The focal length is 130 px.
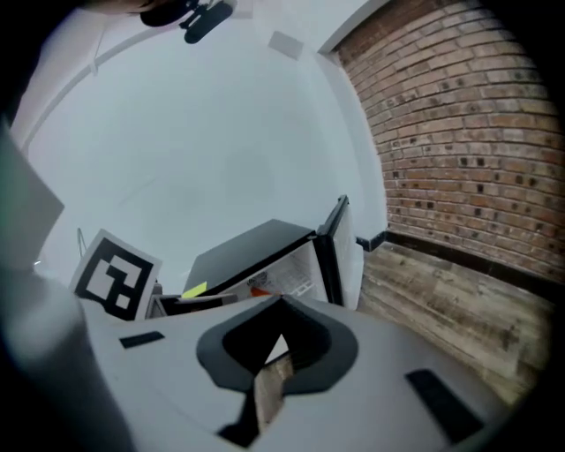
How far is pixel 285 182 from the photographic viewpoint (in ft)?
2.226

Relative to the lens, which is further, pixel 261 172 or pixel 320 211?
pixel 320 211

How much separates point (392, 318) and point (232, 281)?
25.95 inches

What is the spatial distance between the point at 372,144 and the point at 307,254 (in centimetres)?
80.2

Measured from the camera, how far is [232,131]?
1.747ft

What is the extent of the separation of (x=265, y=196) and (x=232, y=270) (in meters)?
0.428

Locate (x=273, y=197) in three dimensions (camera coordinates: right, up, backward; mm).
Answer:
(-54, 159, -671)

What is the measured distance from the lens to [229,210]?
605 mm

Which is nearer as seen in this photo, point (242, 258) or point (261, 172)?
point (242, 258)

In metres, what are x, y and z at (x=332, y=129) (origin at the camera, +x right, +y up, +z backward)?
(0.283, 0.577, -0.645)

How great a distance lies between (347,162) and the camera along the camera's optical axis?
68.1cm

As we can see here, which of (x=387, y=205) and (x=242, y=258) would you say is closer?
(x=242, y=258)

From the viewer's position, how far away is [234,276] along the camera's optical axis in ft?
0.970

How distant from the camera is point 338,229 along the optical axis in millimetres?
408

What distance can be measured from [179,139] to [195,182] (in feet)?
0.753

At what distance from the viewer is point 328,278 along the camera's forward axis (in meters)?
0.402

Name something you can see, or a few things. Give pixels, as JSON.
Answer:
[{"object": "orange food", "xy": [258, 291]}]

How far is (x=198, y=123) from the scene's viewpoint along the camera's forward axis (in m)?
0.465
